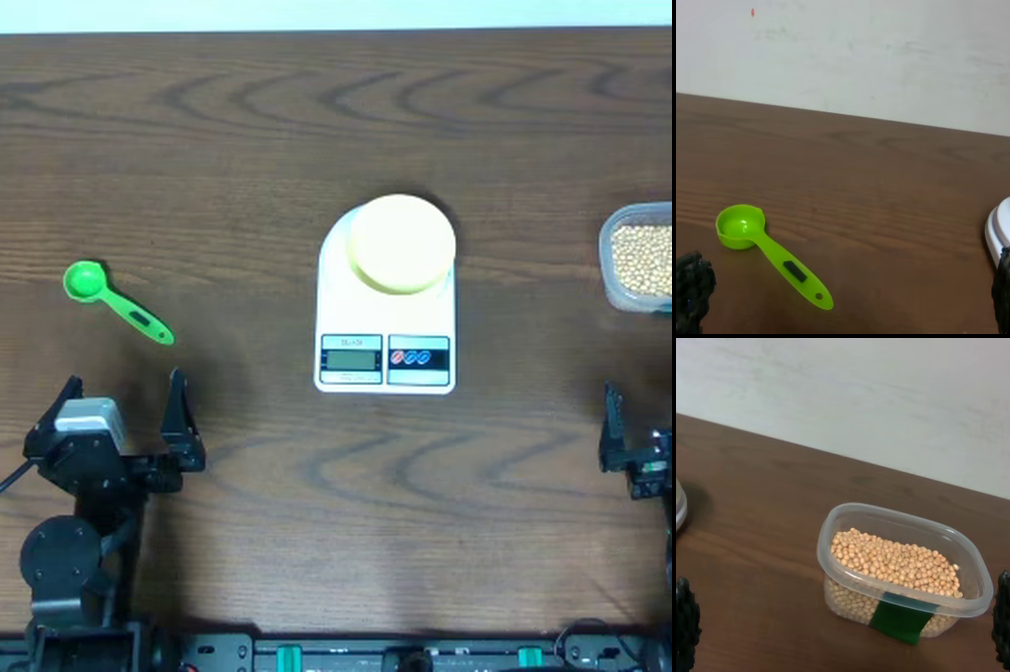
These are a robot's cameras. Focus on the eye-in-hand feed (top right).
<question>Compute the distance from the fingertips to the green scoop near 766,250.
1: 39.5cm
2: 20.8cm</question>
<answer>2</answer>
